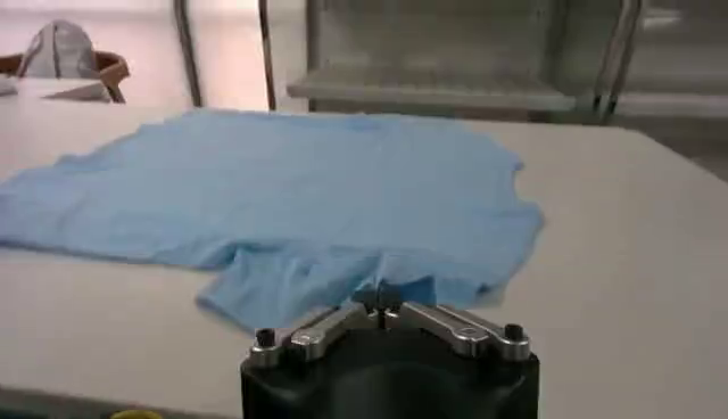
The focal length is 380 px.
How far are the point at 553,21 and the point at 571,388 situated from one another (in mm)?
1484

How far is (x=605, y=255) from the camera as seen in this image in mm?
325

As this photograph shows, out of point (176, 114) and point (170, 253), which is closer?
point (170, 253)

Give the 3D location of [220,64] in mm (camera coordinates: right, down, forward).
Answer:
(-729, -748, 1841)

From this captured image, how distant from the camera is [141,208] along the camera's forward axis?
38.2cm

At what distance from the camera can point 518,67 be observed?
1437mm

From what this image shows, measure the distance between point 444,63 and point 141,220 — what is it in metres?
1.359

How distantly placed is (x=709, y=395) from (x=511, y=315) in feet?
0.358

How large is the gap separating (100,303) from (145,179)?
8.83 inches

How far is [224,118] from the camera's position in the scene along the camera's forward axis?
668 mm

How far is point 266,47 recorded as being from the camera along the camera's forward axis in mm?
1080

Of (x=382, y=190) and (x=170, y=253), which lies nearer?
(x=170, y=253)

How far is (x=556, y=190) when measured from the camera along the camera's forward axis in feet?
1.434

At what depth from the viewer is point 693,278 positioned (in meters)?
0.300

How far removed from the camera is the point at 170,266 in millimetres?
303

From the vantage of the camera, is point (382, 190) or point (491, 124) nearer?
point (382, 190)

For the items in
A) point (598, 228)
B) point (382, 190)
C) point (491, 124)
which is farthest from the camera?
point (491, 124)

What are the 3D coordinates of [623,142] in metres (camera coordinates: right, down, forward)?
(0.409, -0.118, 0.598)

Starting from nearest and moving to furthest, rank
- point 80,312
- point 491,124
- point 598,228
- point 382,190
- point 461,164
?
point 80,312 → point 598,228 → point 382,190 → point 461,164 → point 491,124

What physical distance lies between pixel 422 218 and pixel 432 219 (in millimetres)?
10

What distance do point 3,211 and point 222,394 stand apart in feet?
1.147

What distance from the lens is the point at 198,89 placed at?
1.922 metres

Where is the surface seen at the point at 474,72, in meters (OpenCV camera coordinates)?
(0.412, -0.557, 1.452)
